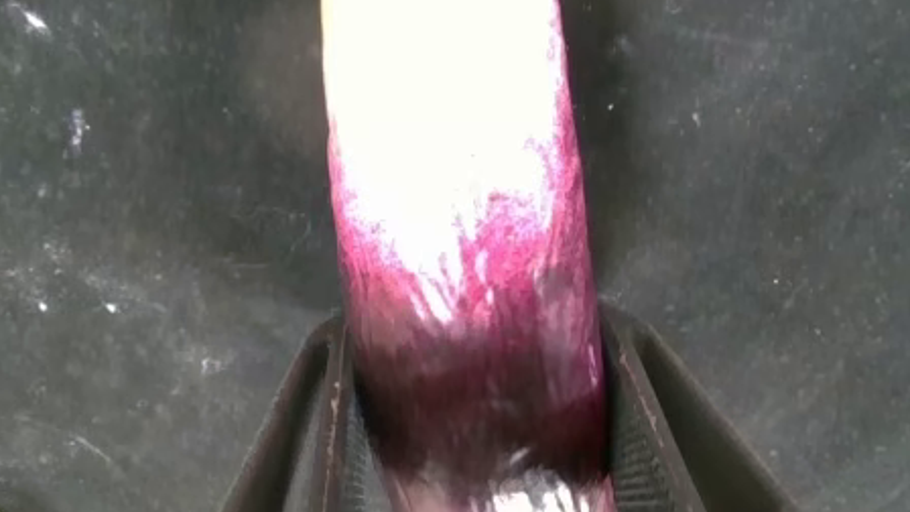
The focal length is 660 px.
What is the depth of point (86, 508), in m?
0.147
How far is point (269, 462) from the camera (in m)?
0.087
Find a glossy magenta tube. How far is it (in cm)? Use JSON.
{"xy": [466, 297], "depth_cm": 9.1}
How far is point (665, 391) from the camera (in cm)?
9.4
